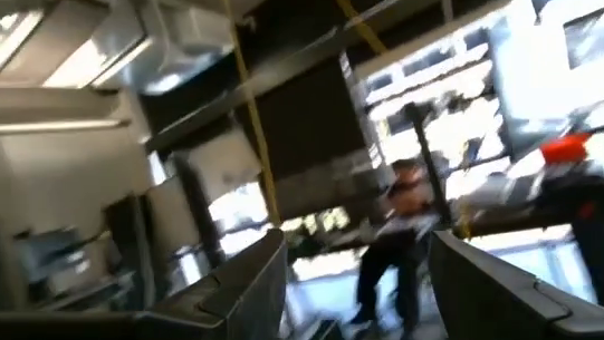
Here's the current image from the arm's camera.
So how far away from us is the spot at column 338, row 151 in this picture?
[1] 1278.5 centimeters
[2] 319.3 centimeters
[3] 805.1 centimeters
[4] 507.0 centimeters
2
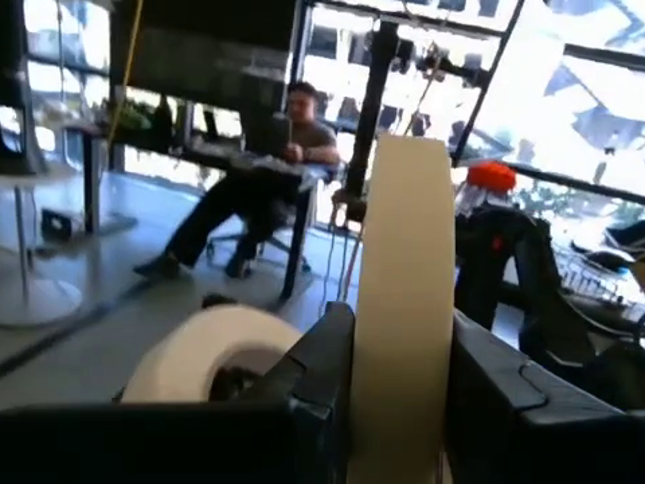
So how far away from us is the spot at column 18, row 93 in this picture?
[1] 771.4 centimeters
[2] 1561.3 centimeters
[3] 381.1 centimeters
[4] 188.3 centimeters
4
